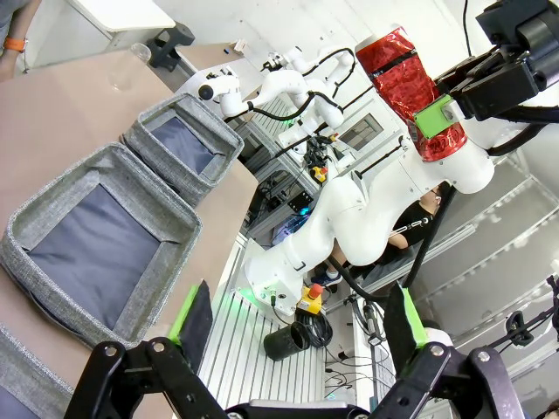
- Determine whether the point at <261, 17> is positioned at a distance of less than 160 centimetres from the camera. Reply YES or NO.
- NO
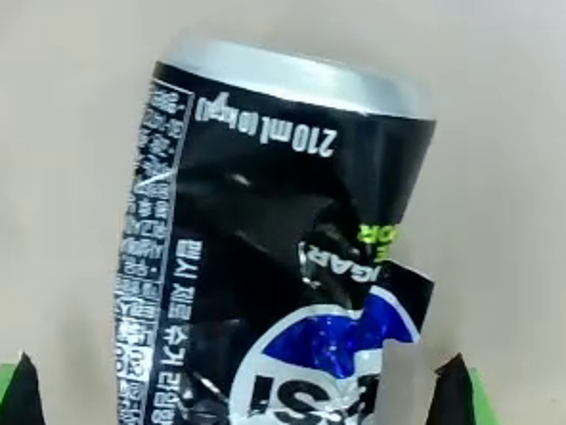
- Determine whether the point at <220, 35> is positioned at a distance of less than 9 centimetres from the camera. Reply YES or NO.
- NO
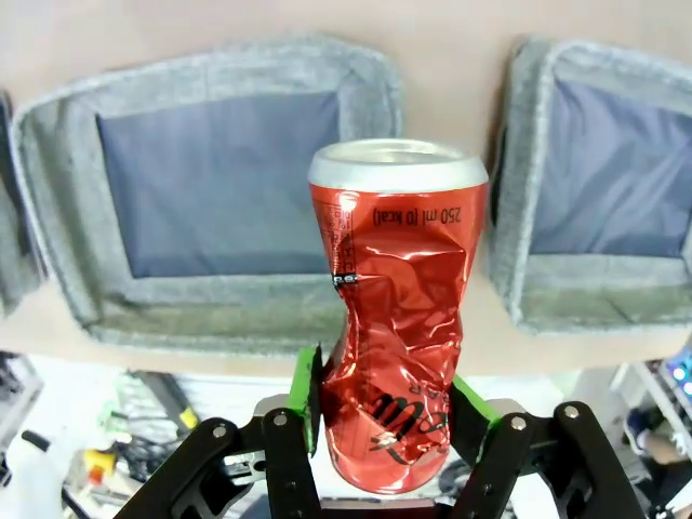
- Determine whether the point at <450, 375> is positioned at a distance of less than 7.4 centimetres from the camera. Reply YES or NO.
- NO
